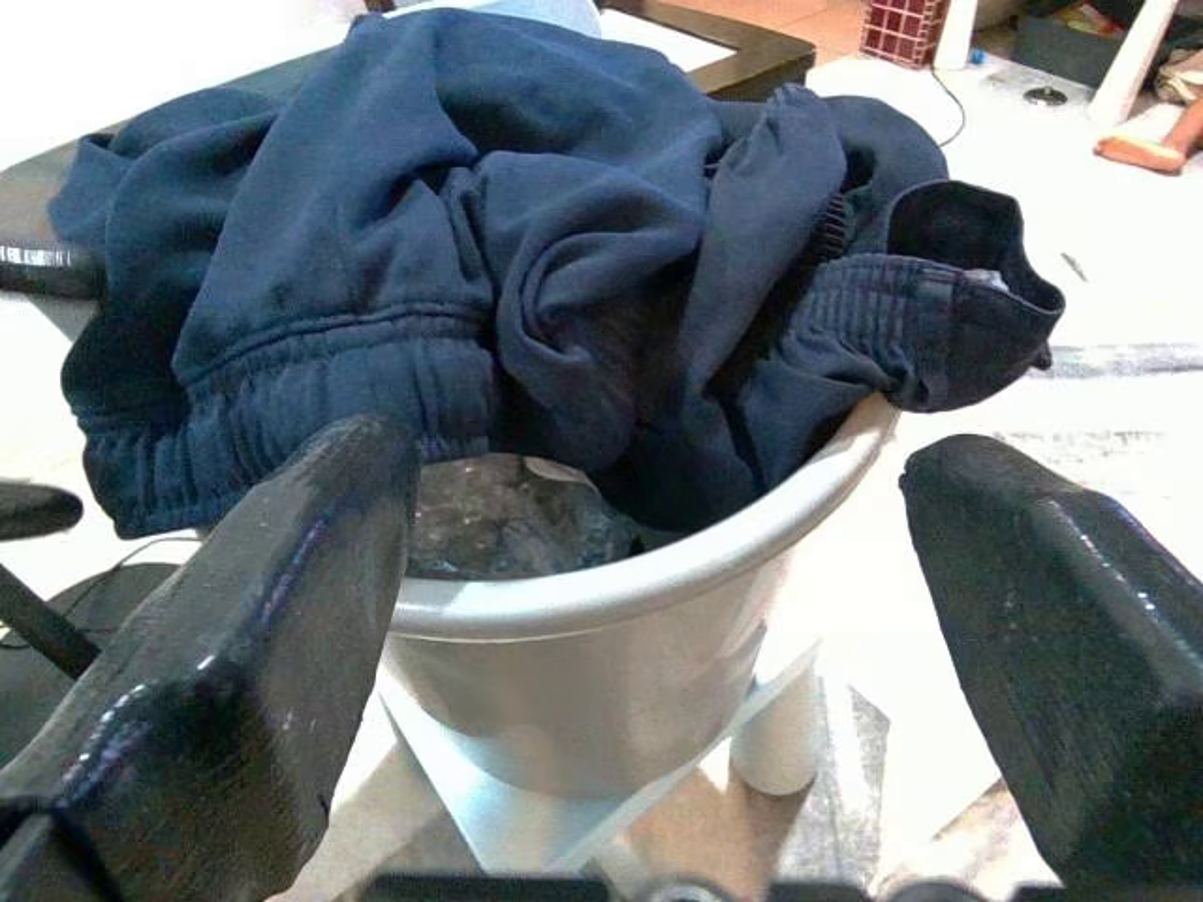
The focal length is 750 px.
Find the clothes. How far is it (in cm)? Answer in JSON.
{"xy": [547, 247], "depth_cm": 22.5}
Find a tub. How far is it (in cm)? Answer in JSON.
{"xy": [621, 622], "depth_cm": 22.9}
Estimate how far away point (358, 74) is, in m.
0.27
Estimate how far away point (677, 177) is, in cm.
28.6
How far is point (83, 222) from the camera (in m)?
0.28
